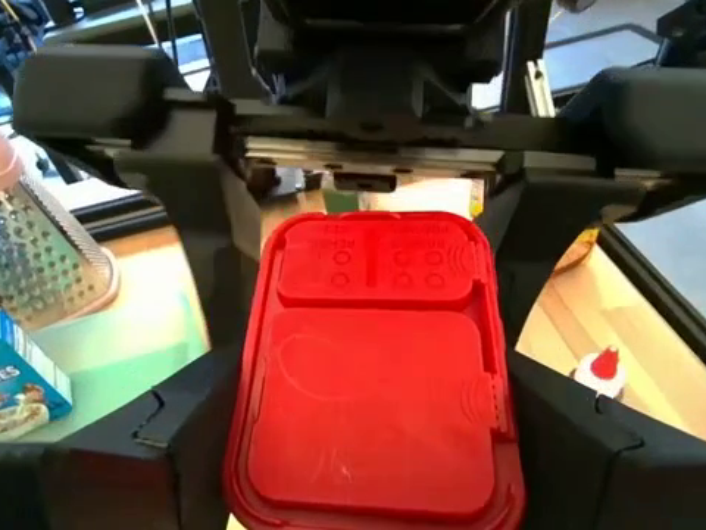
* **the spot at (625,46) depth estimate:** 107.3 inches.
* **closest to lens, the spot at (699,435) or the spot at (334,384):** The spot at (334,384).
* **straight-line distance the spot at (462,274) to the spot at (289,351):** 1.4 inches.
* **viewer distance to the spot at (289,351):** 3.4 inches.
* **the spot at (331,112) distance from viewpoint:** 4.9 inches.
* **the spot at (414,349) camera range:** 3.4 inches.
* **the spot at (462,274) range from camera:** 3.7 inches.
